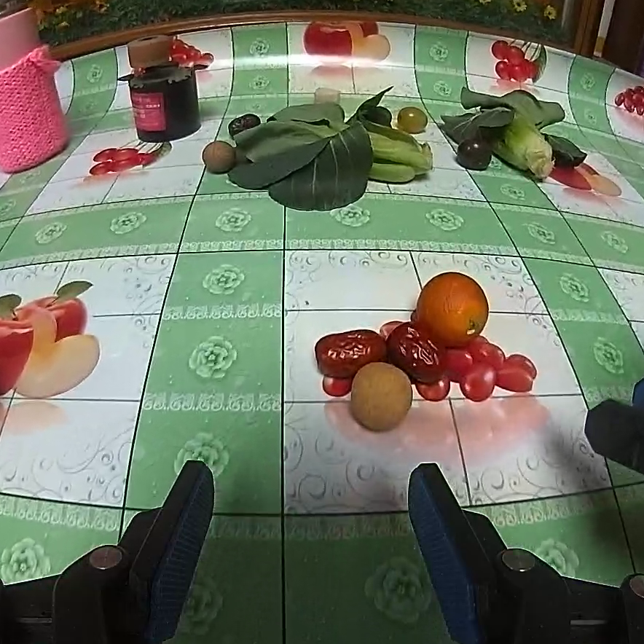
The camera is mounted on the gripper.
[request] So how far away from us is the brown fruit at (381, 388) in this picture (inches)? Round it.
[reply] 6 in
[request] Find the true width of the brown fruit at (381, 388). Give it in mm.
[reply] 22 mm
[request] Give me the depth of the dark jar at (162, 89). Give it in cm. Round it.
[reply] 30 cm
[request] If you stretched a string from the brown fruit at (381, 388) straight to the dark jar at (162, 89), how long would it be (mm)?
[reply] 302 mm
